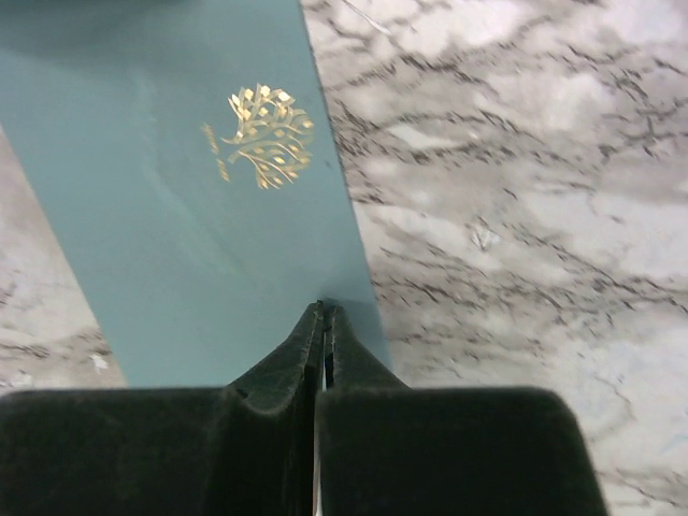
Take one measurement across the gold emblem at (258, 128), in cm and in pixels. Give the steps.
Actual size ~ 3.1 cm
Edges: (230, 105), (306, 166)
Size in the image = sqrt((306 - 230)**2 + (166 - 105)**2) = 97 px
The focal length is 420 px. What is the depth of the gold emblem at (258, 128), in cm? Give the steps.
Distance = focal length * actual size / size in the image = 420 * 3.1 / 97 = 13.4 cm
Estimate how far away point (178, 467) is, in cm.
3.0
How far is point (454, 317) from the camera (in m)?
0.15
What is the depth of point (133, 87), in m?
0.14
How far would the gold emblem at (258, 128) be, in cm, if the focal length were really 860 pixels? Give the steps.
Distance = focal length * actual size / size in the image = 860 * 3.1 / 97 = 27.5 cm
